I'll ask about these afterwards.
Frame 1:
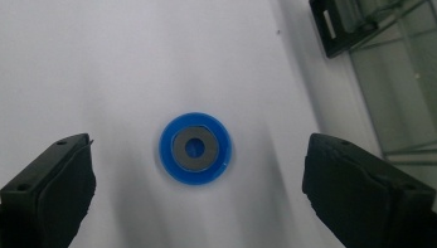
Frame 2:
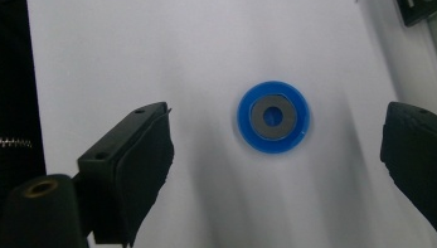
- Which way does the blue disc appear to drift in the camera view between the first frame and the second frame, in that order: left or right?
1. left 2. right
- 2.
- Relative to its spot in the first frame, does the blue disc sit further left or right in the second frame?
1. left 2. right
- 2.
